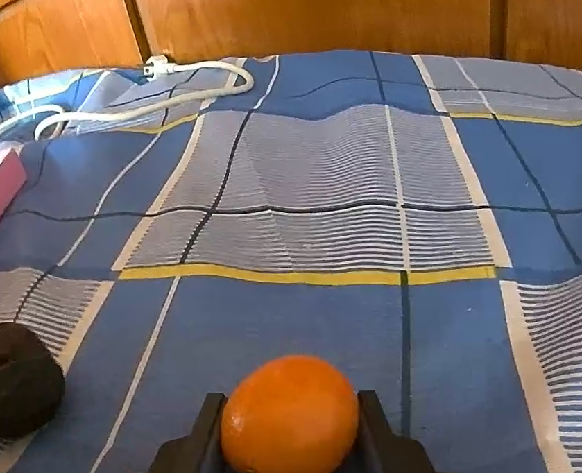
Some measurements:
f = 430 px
the point at (91, 382) or the bedspread located at (438, 237) in front ... The point at (91, 382).
distance camera to the point at (109, 404) ... 12.8 centimeters.
distance from camera to the point at (188, 52) ... 43.9 centimeters.
camera range to the point at (218, 272) ... 17.6 centimeters.
nearer the camera, the point at (425, 442) or the point at (127, 324) ... The point at (425, 442).
the bedspread located at (438, 237) distance from the point at (188, 52) ... 37.9 centimeters.
